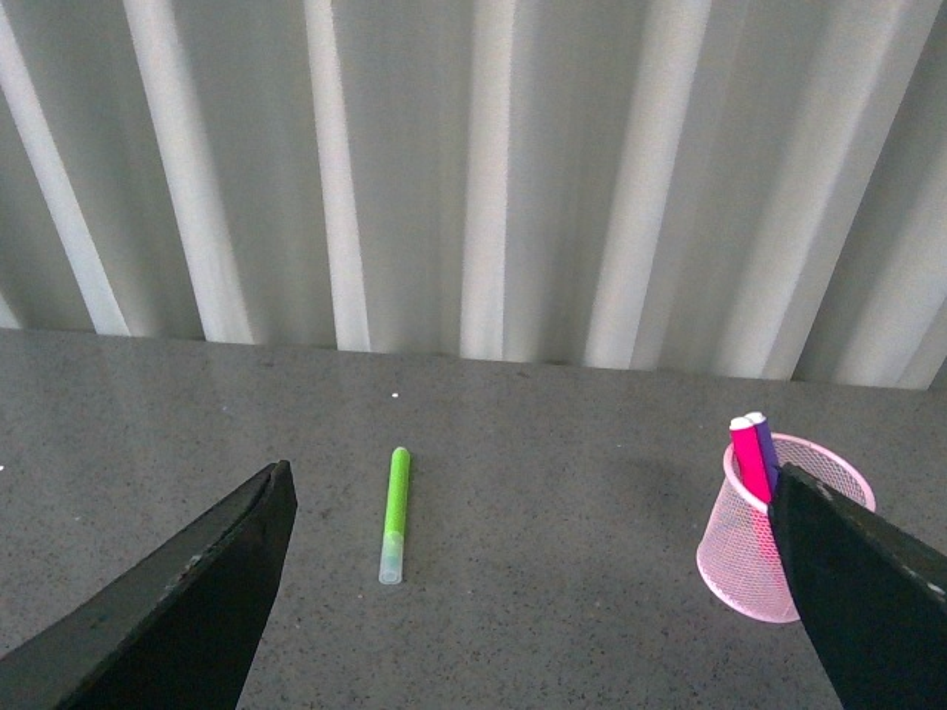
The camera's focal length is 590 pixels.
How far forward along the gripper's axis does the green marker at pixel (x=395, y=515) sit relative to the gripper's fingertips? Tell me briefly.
0.257 metres from the fingertips.
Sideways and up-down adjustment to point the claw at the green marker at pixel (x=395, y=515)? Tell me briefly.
Correction is 0.068 metres to the left and 0.258 metres down.
